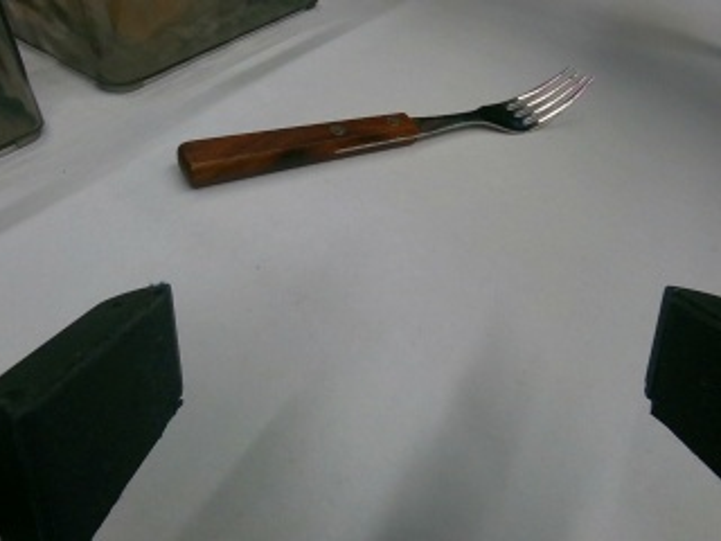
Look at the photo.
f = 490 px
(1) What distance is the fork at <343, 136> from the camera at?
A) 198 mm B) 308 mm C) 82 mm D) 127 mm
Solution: A)
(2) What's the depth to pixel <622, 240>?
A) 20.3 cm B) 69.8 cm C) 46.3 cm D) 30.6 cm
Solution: A)
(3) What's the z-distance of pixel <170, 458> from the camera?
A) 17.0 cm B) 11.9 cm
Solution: B)
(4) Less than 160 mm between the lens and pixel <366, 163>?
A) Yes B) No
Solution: B)
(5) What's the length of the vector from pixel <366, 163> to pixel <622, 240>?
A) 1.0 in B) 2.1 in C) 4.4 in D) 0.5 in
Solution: C)
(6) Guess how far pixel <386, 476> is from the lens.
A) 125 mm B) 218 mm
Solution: A)
